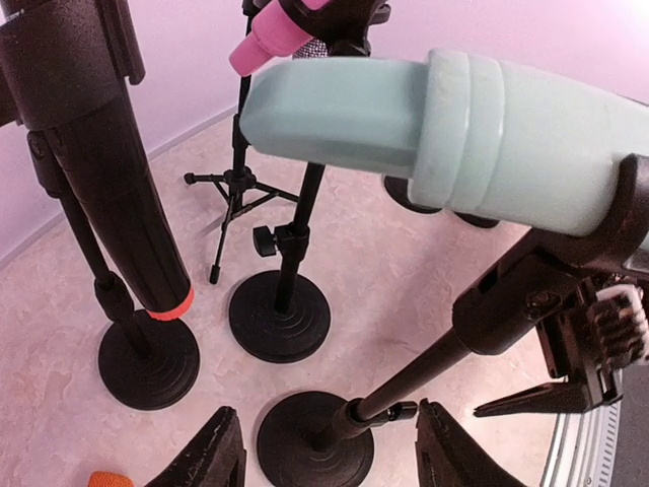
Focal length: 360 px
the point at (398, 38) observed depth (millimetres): 707
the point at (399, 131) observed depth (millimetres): 62
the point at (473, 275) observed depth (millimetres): 496
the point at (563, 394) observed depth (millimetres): 180
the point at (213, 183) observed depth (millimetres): 460
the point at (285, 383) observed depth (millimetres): 346
